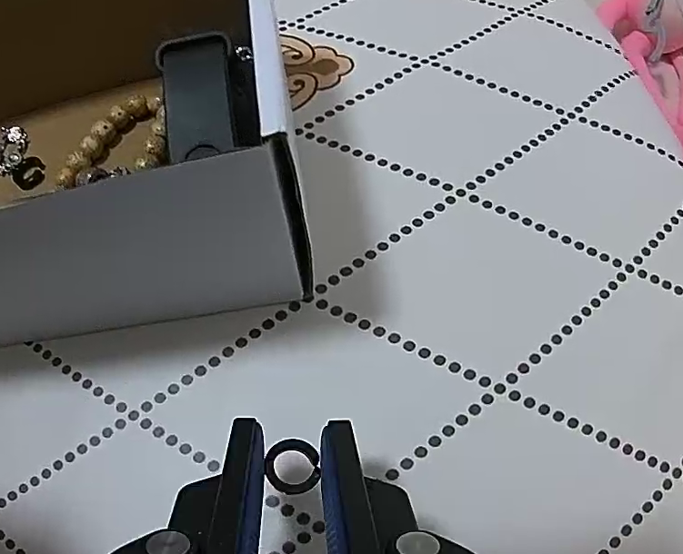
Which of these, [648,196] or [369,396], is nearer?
[369,396]

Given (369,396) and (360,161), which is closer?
(369,396)

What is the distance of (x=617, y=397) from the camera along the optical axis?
0.485 ft

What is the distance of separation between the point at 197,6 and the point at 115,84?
5.1 cm

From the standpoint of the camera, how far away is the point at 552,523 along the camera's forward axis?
0.13 metres

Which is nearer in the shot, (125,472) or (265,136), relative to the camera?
(265,136)

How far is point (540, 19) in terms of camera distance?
0.23m

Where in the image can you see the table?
(523,259)

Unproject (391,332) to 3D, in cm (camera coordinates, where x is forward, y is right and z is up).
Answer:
(16.1, 1.4, -1.6)

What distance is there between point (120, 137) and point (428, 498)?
168 millimetres

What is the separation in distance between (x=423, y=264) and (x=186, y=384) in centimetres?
7.9

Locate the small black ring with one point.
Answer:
[293,465]

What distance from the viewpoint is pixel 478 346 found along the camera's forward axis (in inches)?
6.21

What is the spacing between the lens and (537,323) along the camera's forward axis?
16.0cm

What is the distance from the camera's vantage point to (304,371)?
0.513 feet

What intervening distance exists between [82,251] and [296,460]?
7.7 centimetres

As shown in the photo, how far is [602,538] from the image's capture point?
12.9cm

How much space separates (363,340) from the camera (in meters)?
0.16

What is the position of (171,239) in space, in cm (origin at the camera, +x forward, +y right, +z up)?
(12.7, -4.0, 0.9)
